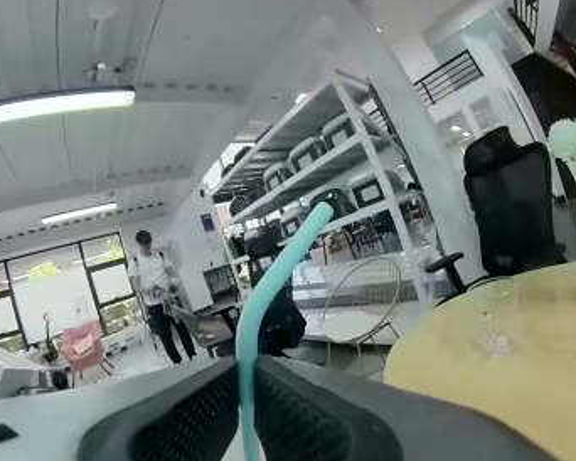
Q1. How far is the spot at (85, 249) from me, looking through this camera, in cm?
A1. In this image, the depth of the spot at (85, 249) is roughly 402.1 cm.

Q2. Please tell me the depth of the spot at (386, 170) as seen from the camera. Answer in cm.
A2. Measured from the camera, the spot at (386, 170) is 154.3 cm away.

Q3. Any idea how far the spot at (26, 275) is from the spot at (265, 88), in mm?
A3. A straight line from the spot at (26, 275) to the spot at (265, 88) would be 5285 mm long.

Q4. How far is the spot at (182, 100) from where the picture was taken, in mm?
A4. Seen from the camera, the spot at (182, 100) lies at a depth of 2281 mm.

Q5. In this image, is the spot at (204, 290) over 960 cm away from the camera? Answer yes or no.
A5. no

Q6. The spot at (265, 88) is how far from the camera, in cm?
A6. The z-distance from the camera to the spot at (265, 88) is 253.0 cm.

